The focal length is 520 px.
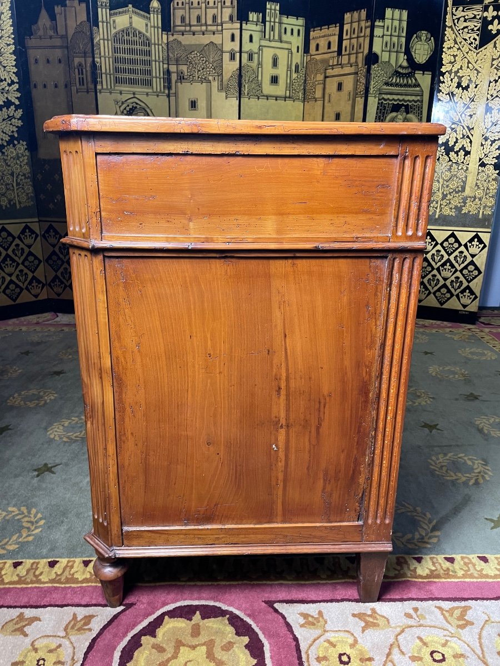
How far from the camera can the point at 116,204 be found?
0.99 m

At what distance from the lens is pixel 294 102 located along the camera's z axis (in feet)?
12.7

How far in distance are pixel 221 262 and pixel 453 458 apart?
1.46 meters

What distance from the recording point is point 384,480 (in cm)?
119

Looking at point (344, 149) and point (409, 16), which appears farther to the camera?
point (409, 16)

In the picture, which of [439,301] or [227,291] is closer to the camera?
[227,291]

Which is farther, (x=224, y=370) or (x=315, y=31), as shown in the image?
(x=315, y=31)

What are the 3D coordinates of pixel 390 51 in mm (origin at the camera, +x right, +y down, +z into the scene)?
(1003, -2005, 3723)

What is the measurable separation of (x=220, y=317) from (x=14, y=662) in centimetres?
88

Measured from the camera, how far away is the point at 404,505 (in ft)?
5.74

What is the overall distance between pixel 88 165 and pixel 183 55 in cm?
325

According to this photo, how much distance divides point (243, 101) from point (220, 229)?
10.5 feet

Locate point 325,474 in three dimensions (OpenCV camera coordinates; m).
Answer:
(0.17, 0.32, 1.19)

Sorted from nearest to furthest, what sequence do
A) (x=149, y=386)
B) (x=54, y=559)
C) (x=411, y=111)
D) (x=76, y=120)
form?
(x=76, y=120) → (x=149, y=386) → (x=54, y=559) → (x=411, y=111)

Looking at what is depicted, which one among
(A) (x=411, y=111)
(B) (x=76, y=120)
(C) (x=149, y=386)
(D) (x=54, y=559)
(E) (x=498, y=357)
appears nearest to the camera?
(B) (x=76, y=120)

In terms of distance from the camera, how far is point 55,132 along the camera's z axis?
102cm

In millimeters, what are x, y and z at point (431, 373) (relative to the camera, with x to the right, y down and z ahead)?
(1013, 225, 2918)

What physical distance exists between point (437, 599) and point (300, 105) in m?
3.50

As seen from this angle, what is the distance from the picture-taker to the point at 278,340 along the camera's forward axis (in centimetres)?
110

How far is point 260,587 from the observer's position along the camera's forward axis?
136 cm

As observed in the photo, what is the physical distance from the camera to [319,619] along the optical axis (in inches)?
49.5

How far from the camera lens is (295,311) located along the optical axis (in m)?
1.08

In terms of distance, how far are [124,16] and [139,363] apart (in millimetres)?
3385
